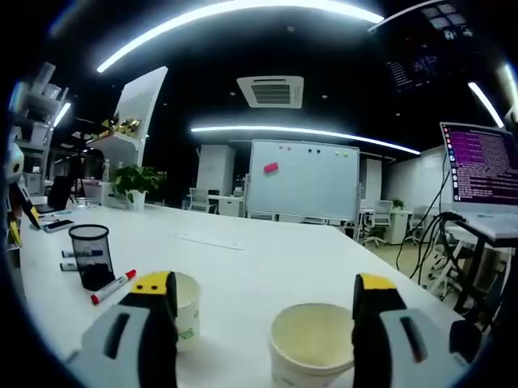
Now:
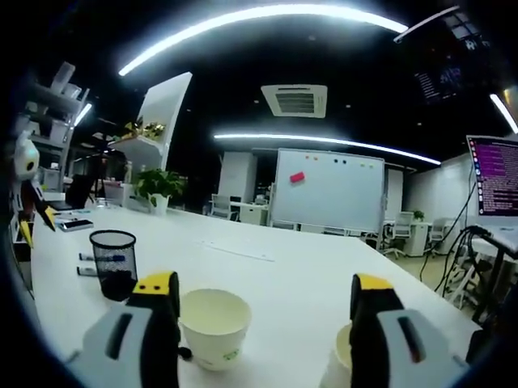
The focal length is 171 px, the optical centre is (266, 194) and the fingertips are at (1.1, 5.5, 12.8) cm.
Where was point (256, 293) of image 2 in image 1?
[231, 282]
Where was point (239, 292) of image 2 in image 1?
[212, 280]
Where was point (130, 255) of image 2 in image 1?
[105, 248]
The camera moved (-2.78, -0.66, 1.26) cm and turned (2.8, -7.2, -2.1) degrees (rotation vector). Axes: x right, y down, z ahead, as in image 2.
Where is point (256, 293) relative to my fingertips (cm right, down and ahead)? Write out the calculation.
In image 1: (231, 282)
Lens distortion: too large to triangulate
Depth ≈ 29.5 cm
Right of the camera ≈ -1.9 cm
Down from the camera ≈ 19.6 cm
Offset = (right, down, depth) − fingertips = (-1.9, 19.6, 29.5) − (1.1, 5.5, 12.8) = (-3.0, 14.1, 16.7) cm
Would the fingertips close on that exact spot? no
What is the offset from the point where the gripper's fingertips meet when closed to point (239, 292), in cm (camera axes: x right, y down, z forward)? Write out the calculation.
In image 1: (212, 280)
Lens distortion: too large to triangulate
Depth ≈ 29.2 cm
Right of the camera ≈ -5.4 cm
Down from the camera ≈ 19.2 cm
Offset = (right, down, depth) − fingertips = (-5.4, 19.2, 29.2) − (1.1, 5.5, 12.8) = (-6.5, 13.7, 16.4) cm
Would the fingertips close on that exact spot? no
